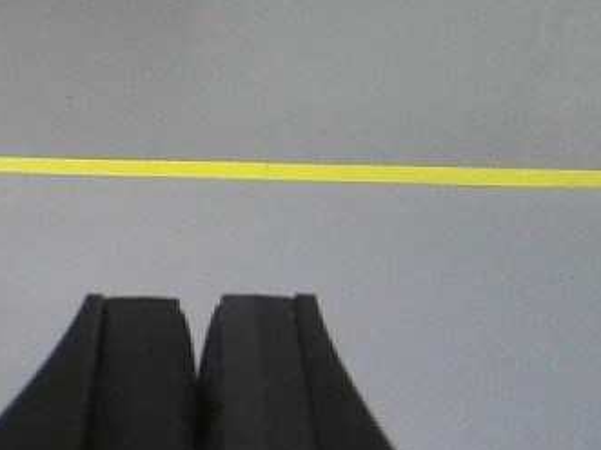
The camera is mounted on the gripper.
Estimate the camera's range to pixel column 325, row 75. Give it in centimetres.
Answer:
196.4 centimetres.
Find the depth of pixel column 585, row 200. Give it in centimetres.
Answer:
161.1 centimetres.
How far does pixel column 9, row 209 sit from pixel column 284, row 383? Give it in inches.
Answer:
61.1 inches.
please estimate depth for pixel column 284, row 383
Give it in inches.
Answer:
4.4 inches.
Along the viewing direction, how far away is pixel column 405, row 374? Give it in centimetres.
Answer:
129.1 centimetres.
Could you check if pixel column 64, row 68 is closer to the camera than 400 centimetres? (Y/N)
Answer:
Y.
